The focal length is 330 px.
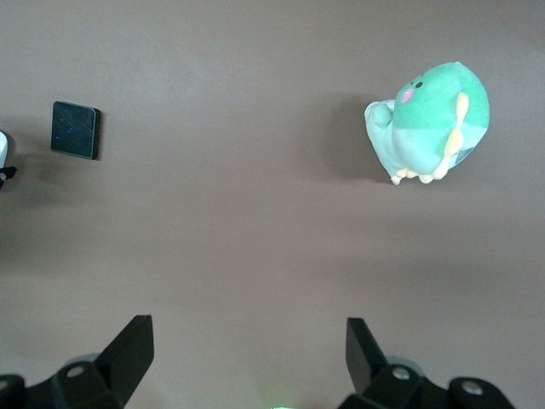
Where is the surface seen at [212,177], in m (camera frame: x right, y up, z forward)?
(-0.106, 0.048, 0.561)

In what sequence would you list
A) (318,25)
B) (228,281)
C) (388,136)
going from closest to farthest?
(388,136) → (318,25) → (228,281)

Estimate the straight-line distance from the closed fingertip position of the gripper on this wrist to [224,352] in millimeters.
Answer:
519

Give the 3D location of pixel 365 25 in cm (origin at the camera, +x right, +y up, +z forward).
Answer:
(14.0, 27.7, 50.1)

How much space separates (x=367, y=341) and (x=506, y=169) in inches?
21.51

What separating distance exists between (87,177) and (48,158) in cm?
7.4

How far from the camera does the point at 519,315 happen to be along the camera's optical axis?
57.9 centimetres

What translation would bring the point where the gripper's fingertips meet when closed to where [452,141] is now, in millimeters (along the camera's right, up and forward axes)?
(209, 131, 202)

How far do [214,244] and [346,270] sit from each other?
238 mm

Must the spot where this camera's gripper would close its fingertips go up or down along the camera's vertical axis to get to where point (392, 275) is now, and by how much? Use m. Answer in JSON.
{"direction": "down", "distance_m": 0.063}

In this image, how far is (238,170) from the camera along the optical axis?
1.827ft

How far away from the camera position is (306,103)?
53.0cm

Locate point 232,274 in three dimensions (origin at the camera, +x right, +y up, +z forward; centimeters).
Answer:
(-7.5, -12.4, 59.4)

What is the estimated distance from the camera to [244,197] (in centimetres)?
56.6

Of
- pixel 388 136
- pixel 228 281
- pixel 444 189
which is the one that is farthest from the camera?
pixel 228 281

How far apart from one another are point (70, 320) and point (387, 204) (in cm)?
63.1

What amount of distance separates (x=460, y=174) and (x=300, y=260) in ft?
0.995

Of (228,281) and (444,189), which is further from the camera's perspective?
(228,281)

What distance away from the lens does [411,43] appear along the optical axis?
504mm

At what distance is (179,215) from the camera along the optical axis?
0.578 m

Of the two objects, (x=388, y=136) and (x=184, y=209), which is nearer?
(x=388, y=136)

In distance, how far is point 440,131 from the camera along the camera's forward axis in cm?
37.1

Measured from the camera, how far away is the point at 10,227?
59.7 cm

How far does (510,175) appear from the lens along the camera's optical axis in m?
0.535

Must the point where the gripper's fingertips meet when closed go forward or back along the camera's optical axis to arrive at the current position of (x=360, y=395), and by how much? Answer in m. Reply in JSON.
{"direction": "back", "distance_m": 0.073}

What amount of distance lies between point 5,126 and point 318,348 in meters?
0.680

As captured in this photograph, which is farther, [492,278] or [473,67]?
[492,278]
